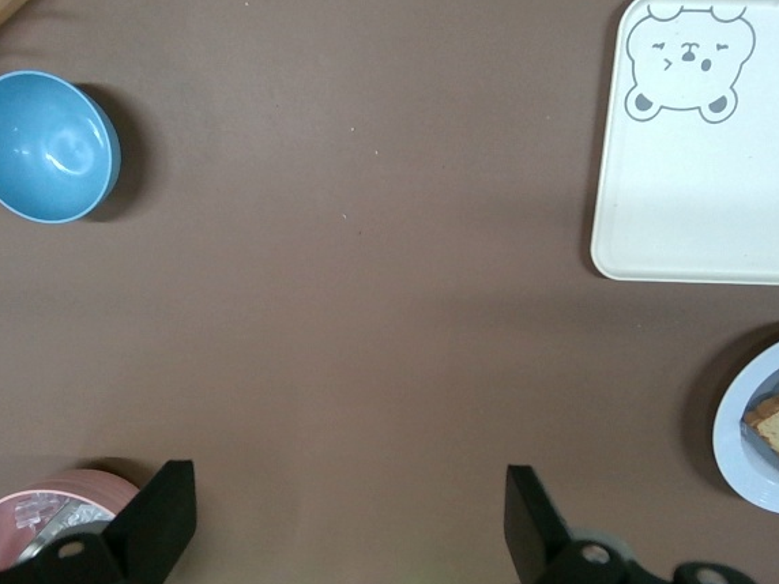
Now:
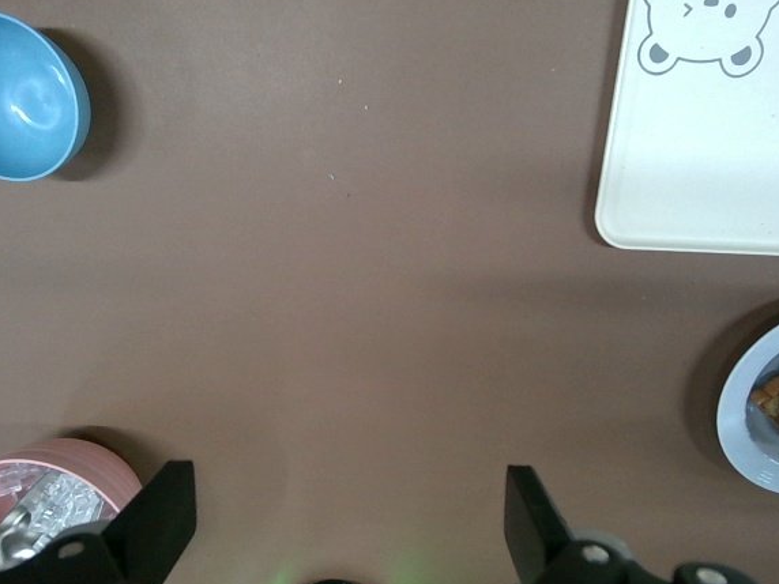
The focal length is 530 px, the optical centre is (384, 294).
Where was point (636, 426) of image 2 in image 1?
[636, 449]
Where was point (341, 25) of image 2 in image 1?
[353, 78]
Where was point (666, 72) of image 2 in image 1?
[651, 119]
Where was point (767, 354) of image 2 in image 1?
[758, 377]
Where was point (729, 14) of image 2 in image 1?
[705, 68]
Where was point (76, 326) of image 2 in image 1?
[98, 359]
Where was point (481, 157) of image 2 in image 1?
[483, 196]
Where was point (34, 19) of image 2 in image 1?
[71, 76]
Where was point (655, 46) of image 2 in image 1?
[640, 96]
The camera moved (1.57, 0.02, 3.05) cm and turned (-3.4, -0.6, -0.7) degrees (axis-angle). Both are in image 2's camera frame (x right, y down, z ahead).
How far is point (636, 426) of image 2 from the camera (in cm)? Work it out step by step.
In image 1: (636, 449)
Lens distortion: small
Without the rotation = (636, 449) rotated by (3.4, 0.6, 0.7) degrees = (637, 419)
Shift in y = 419 − 426 = -7 px, too small to triangulate
Estimated depth ≈ 57.0 cm
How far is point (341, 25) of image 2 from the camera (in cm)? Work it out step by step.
In image 1: (353, 78)
Lens distortion: small
Without the rotation = (353, 78) rotated by (3.4, 0.6, 0.7) degrees = (361, 40)
Shift in x = 361 − 341 = 20 px
Pixels from centre = 361 − 384 = -23 px
Depth = (focal length × move right − pixels from centre × move ahead) ÷ shift = (530 × 1.57 − (-23) × 3.05) ÷ 20 = (832.1 − (-70.15)) ÷ 20 = 902.25 ÷ 20 = 45.1 cm
